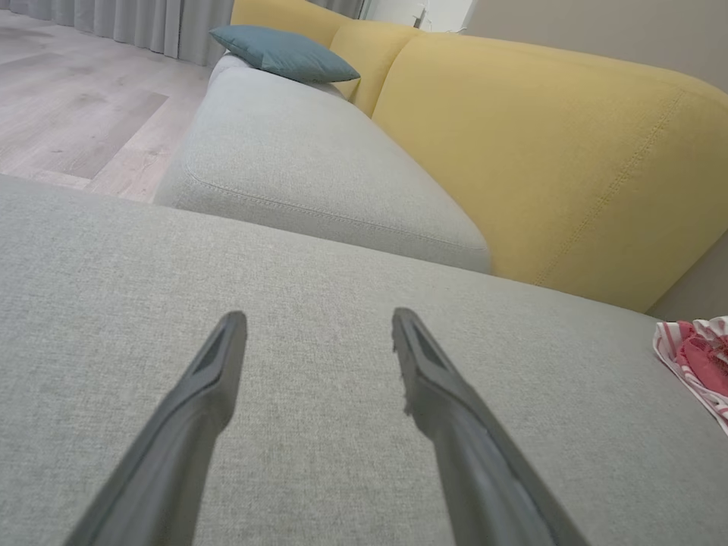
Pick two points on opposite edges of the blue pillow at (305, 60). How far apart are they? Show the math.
Actual size ≈ 65.0 cm
Edge pixels: (212, 30), (357, 77)
Size in the image = sqrt((357 - 212)^2 + (77 - 30)^2) = 152 px
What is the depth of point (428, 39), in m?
1.21
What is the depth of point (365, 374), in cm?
22.3
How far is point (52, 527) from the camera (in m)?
0.12
